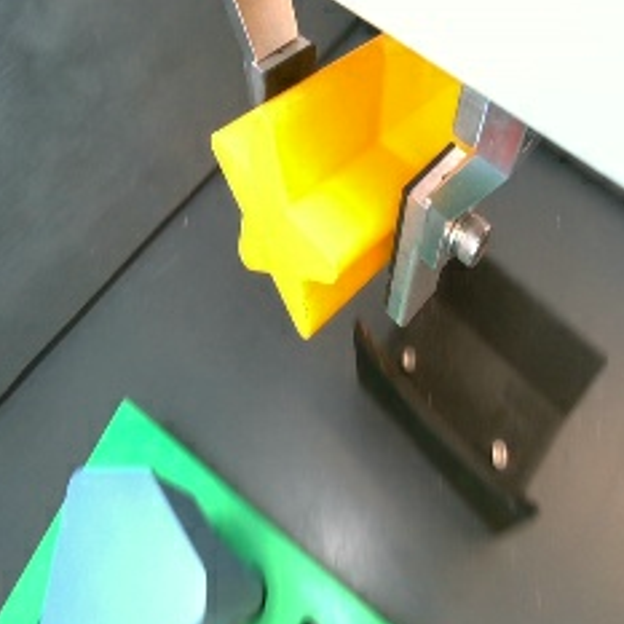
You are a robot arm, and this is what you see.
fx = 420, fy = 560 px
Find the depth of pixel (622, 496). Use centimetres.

About 26.2 centimetres

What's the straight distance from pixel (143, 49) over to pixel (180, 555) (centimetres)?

About 33.2 centimetres

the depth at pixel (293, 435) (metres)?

About 0.307 metres

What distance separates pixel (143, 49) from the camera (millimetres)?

About 359 millimetres

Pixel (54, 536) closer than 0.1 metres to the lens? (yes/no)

No

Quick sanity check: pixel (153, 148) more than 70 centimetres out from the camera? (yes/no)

No

